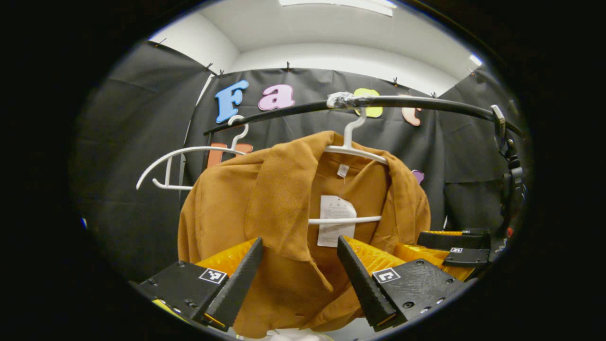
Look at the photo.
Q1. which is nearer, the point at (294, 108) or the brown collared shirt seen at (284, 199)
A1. The brown collared shirt seen at (284, 199).

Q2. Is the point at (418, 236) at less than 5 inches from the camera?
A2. No.

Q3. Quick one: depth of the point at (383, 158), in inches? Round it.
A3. About 7 inches.

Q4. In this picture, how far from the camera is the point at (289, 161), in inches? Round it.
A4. About 6 inches.

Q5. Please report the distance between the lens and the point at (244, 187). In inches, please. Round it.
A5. About 6 inches.

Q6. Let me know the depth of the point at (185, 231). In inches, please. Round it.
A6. About 5 inches.

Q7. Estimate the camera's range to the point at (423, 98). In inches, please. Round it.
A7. About 5 inches.

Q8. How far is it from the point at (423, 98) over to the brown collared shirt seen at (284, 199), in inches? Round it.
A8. About 8 inches.

